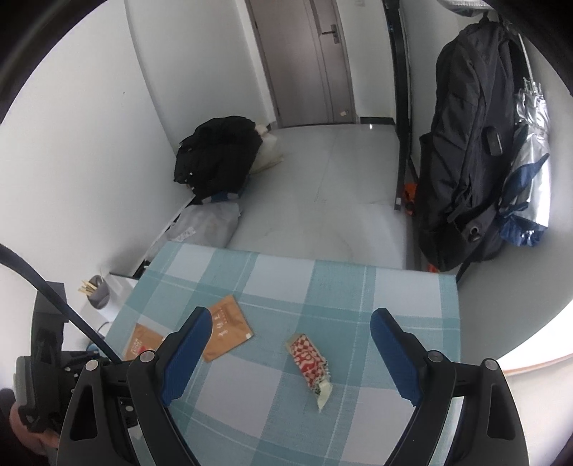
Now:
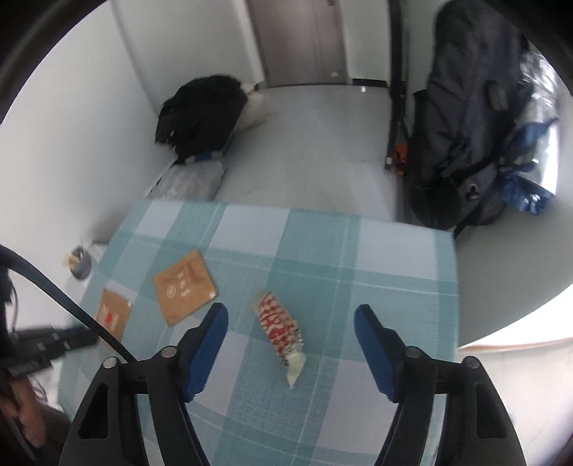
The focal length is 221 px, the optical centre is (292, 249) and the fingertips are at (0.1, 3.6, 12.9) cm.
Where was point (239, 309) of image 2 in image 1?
[274, 348]
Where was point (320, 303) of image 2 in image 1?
[344, 342]
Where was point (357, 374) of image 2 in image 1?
[375, 399]
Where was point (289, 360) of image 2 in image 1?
[320, 389]
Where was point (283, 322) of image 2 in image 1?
[313, 358]
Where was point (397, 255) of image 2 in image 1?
[408, 298]
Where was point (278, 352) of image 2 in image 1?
[309, 383]
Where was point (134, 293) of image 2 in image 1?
[168, 330]
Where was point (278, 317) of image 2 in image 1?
[309, 354]
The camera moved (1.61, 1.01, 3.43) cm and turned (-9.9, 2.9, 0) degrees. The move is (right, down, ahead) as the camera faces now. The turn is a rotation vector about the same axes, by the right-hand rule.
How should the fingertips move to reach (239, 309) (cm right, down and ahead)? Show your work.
In image 1: (274, 348)
Lens distortion: small
Without the rotation = (274, 348) rotated by (9.9, -2.9, 0) degrees = (264, 305)
Parallax in x = 264 - 239 = 25 px
Pixels from centre = 264 - 292 = -28 px
Depth = (focal length * move right - pixels from centre * move ahead) / parallax = (221 * 1.61 - (-28) * 3.43) / 25 = (355.81 - (-96.04)) / 25 = 451.85 / 25 = 18.1 cm
Right of the camera ≈ -4.5 cm
Down from the camera ≈ 5.2 cm
From the fingertips = (right, down, depth) - fingertips = (-4.5, 5.2, 18.1) - (0.1, 3.6, 12.9) = (-4.6, 1.6, 5.2) cm
Between the fingers? no
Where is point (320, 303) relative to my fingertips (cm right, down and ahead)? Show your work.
In image 1: (344, 342)
Lens distortion: too large to triangulate
Estimated depth ≈ 17.0 cm
Right of the camera ≈ 2.2 cm
Down from the camera ≈ 4.3 cm
From the fingertips = (right, down, depth) - fingertips = (2.2, 4.3, 17.0) - (0.1, 3.6, 12.9) = (2.1, 0.7, 4.1) cm
Between the fingers? no
